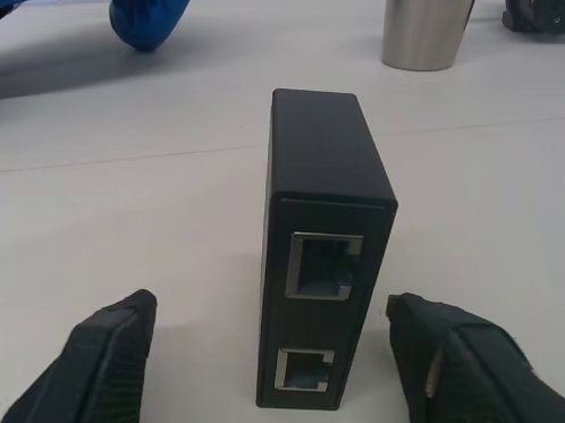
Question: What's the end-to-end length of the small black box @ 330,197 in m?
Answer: 0.075 metres

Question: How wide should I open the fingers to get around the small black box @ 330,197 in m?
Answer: 0.021 metres

